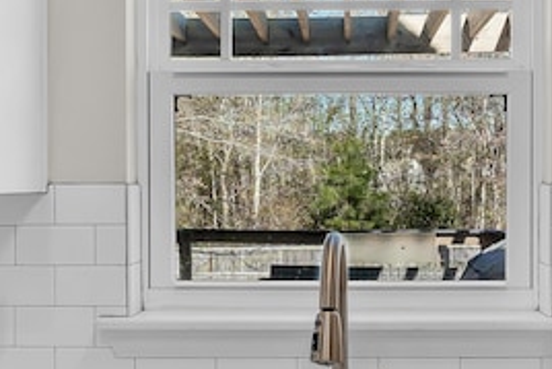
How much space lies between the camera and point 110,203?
1865 millimetres

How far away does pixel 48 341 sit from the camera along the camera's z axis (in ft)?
6.11

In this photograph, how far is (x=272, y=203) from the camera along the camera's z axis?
1951 mm

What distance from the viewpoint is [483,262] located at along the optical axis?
1.91 meters

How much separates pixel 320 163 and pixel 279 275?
0.25 metres

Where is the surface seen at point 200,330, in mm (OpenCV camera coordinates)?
(-145, 285, 1822)

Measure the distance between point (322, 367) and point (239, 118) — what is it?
0.54 m

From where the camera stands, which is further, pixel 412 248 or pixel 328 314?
pixel 412 248

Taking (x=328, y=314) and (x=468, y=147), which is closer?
(x=328, y=314)

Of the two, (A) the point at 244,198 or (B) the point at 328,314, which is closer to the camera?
(B) the point at 328,314

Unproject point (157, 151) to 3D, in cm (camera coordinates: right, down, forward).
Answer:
(-24, -7, 195)

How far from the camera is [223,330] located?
5.97 feet

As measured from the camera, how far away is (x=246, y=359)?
1.84 meters

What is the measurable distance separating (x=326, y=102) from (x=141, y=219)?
45 cm

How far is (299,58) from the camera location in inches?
75.8

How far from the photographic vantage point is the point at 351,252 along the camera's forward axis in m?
1.93

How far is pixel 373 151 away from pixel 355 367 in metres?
0.45

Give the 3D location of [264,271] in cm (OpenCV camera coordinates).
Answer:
(-2, 18, 195)

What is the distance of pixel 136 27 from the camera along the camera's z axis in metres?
1.94

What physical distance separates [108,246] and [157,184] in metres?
0.18

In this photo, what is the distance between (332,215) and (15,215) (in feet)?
2.06
